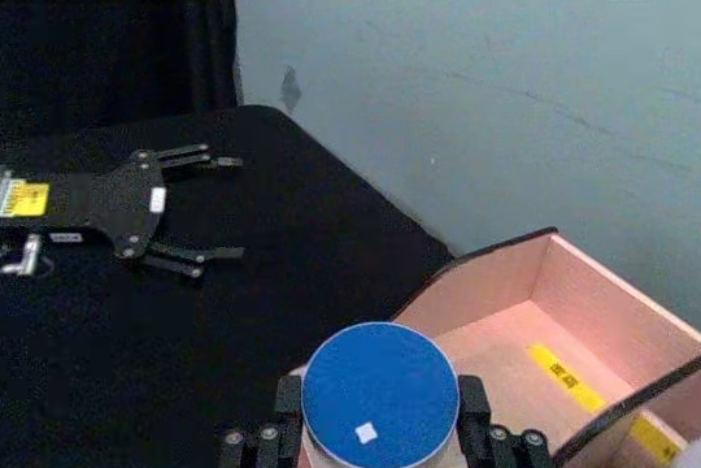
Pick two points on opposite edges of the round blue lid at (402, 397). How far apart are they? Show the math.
Physical span ≈ 4.6 cm
Endpoints: (301, 397), (458, 397)
Span in the image = 458 − 301 = 157 px
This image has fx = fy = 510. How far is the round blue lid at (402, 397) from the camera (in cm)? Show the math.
Depth = focal length × physical span / span in the image = 510 × 4.6 / 157 = 14.9 cm
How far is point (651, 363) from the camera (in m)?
0.27
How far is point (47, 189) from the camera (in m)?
0.33
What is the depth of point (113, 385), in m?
0.38
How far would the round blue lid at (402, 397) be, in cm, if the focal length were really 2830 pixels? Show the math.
Depth = focal length × physical span / span in the image = 2830 × 4.6 / 157 = 82.9 cm
